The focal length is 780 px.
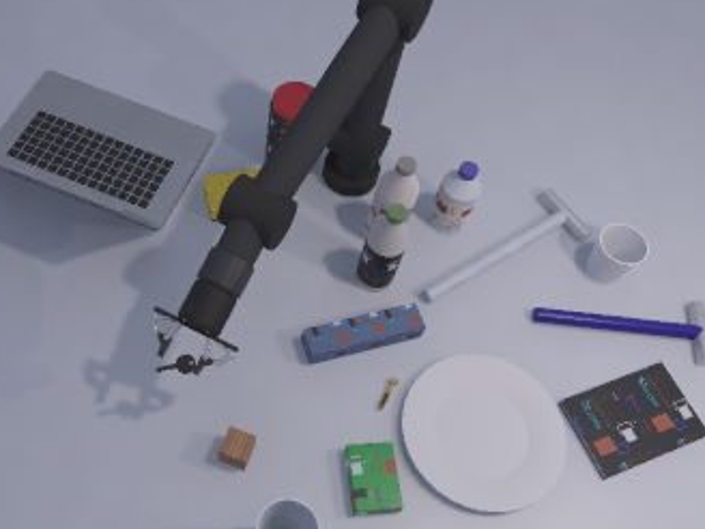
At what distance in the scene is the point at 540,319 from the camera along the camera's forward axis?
1.303 metres

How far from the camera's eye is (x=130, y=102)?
1.420 m

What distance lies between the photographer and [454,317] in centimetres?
130.0

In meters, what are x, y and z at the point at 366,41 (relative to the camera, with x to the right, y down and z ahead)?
(0.016, -0.294, 1.084)

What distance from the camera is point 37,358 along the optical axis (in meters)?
1.139

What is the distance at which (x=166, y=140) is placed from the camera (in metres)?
1.386

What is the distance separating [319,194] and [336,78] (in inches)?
13.54

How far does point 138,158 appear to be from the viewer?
1354 millimetres

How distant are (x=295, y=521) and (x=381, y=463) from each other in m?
0.159

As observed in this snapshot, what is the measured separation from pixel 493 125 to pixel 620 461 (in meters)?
0.673

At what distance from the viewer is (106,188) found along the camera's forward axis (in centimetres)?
131.0

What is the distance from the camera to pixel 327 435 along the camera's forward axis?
1151 mm

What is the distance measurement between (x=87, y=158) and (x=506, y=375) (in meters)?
0.792

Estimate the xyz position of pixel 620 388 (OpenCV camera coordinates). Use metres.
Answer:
(0.421, 0.197, 1.263)
